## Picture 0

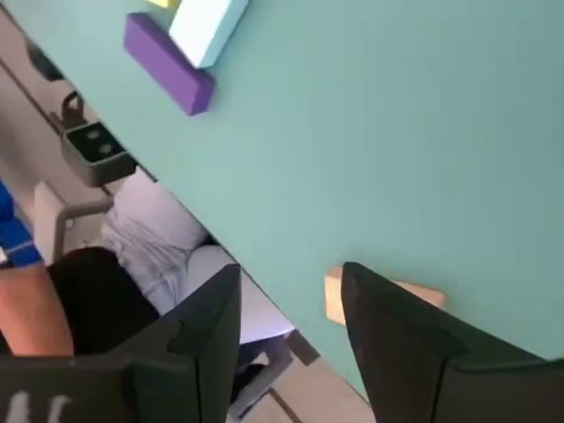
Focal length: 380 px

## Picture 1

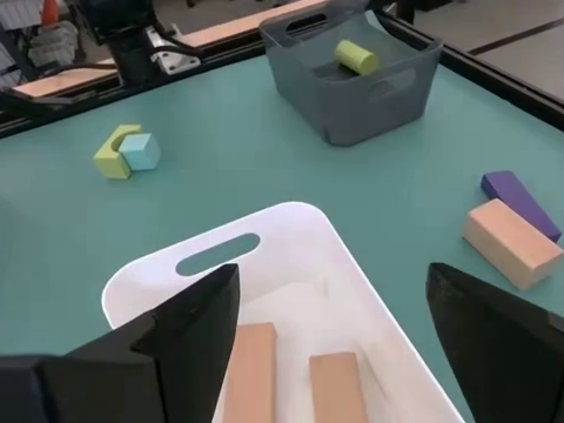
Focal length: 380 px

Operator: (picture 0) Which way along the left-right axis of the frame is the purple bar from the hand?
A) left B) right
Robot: A)
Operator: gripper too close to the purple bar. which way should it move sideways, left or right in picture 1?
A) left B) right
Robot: A)
